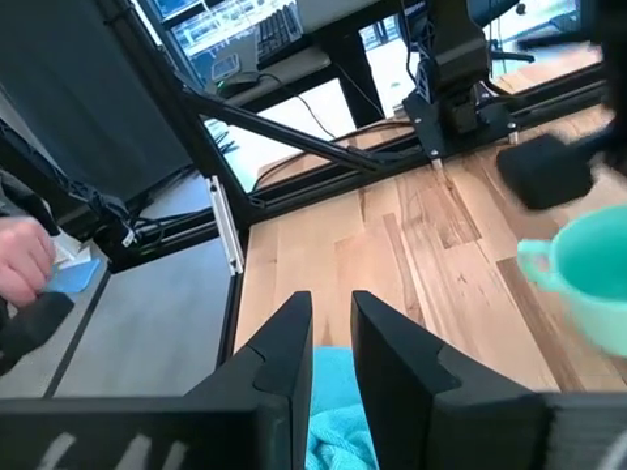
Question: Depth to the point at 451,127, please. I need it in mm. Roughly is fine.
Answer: 626 mm.

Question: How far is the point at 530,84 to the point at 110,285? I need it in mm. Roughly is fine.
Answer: 2364 mm.

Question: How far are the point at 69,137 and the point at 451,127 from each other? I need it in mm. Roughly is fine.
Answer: 3064 mm.

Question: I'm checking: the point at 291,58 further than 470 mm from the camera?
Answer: Yep.

